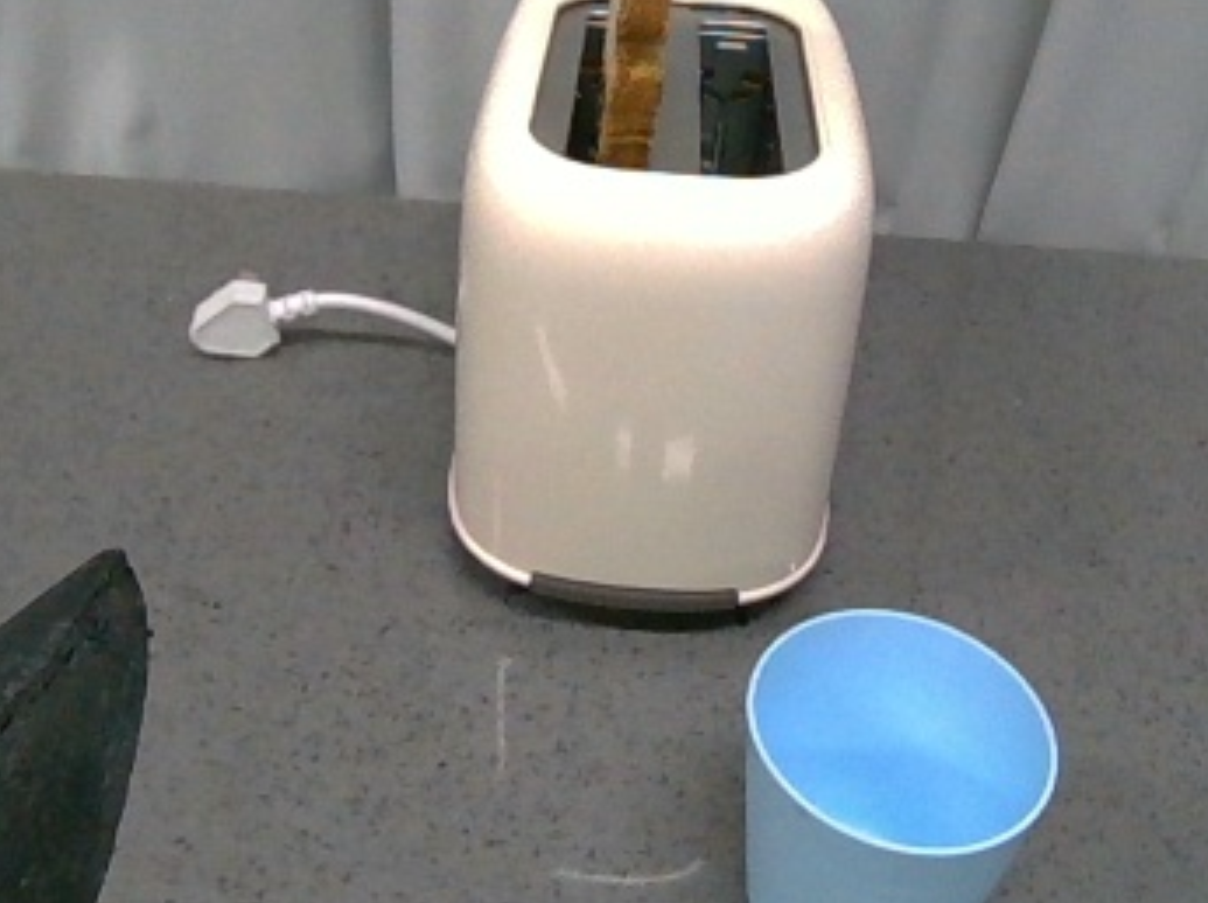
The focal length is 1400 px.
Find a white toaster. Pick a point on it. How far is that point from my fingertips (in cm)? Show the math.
Where the fingertips would meet: pixel (731, 603), depth ≈ 10.2 cm
White toaster: pixel (656, 320), depth ≈ 41.6 cm
Ahead = object depth - fingertip depth = 41.6 - 10.2 = 31.4 cm
Right of the fingertips ≈ 0.9 cm
Down from the fingertips ≈ -2.7 cm
Distance = √(ahead² + right² + down²) = √(31.4² + 0.9² + (-2.7)²) = 31.5 cm
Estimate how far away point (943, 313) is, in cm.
67.8
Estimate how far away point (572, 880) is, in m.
0.402
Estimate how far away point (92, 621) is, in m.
0.090
